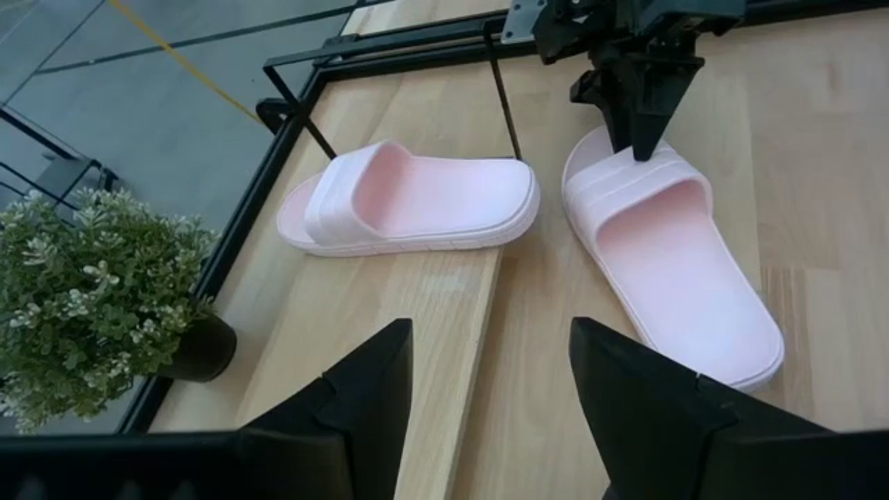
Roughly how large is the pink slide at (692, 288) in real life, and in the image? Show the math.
True size ~ 24.8 cm
Endpoints: (593, 130), (755, 388)
Size in the image = sqrt((755 - 593)**2 + (388 - 130)**2) = 305 px
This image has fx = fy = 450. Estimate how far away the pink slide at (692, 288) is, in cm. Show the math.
Depth = focal length * true size / size in the image = 450 * 24.8 / 305 = 36.6 cm
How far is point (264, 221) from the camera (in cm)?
56.3
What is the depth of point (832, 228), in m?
0.336
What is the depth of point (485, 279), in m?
0.366
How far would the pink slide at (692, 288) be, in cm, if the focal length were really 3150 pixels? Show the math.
Depth = focal length * true size / size in the image = 3150 * 24.8 / 305 = 256.1 cm
